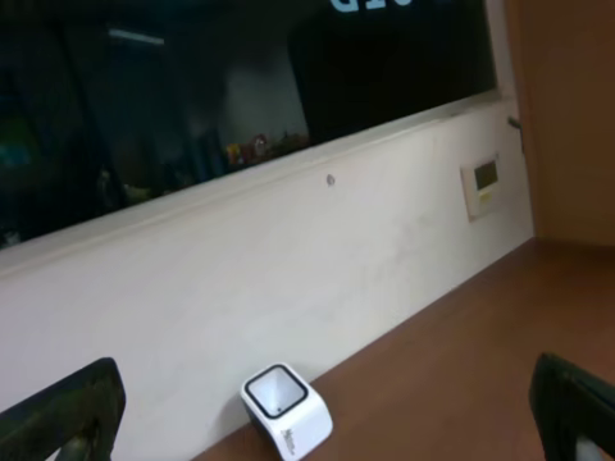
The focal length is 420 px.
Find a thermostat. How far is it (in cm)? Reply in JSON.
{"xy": [479, 174], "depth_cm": 93.6}
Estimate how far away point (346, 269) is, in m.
0.768
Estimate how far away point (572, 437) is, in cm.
8.0
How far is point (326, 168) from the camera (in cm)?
72.4
